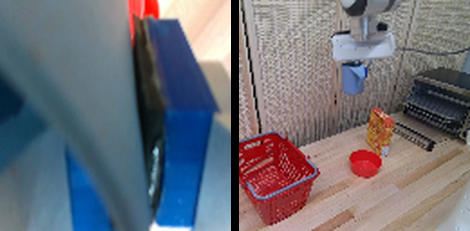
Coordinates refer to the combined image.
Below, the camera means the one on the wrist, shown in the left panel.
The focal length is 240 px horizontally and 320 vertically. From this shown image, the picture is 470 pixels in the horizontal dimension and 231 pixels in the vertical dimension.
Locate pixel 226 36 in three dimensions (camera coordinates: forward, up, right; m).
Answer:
(0.439, 0.107, 0.200)

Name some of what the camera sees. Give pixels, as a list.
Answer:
- cup (136, 4)

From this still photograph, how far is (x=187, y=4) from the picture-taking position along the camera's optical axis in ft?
1.312

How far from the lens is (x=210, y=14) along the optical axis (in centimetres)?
41.5

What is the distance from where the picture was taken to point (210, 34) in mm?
432

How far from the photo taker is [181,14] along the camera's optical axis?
406 millimetres

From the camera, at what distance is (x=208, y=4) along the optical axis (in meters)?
0.406

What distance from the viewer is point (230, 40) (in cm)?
44.4

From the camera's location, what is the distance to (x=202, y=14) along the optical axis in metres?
0.412

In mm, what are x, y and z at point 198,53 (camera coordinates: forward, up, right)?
(448, 85, 154)

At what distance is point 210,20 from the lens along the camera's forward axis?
41.9 centimetres
